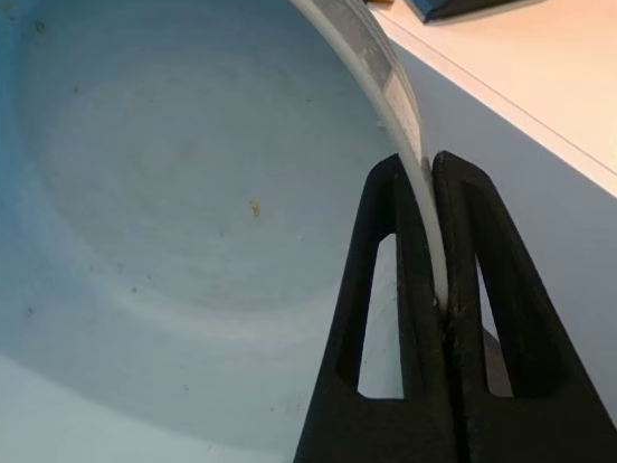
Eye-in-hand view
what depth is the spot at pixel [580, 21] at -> About 642 mm.
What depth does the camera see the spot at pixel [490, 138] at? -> About 602 mm.
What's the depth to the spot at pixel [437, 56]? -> About 630 mm.
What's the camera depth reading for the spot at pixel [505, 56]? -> About 621 mm.
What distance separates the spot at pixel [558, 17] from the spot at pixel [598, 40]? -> About 49 mm.
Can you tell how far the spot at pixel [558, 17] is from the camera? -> About 651 mm.
